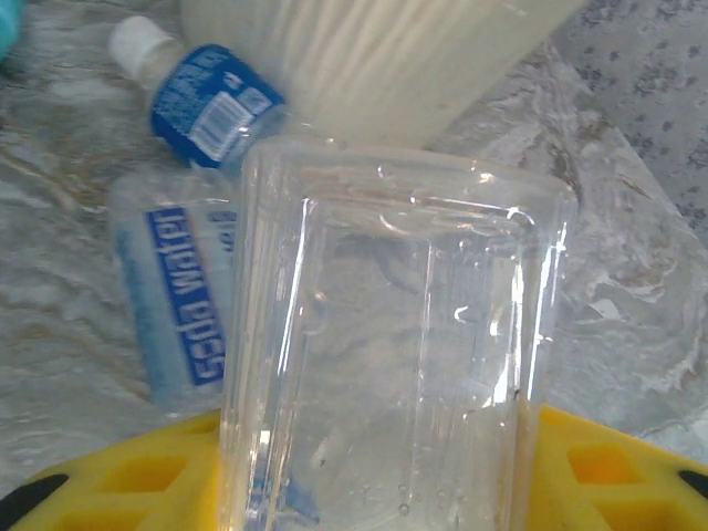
What's the distance from my viewpoint to the marbled counter at x=620, y=288?
Answer:
roughly 39.7 cm
Measure the surface at x=409, y=211 to the surface at x=177, y=482, straight line.
Answer:
roughly 5.2 cm
For this image, determine the depth of the surface at x=389, y=325.
Answer:
roughly 6.5 cm
The surface at x=420, y=117 or the surface at x=177, y=482: which one is farther away from the camera?
Answer:
the surface at x=420, y=117
Depth estimate for the surface at x=137, y=118, please.
Answer:
roughly 25.5 cm
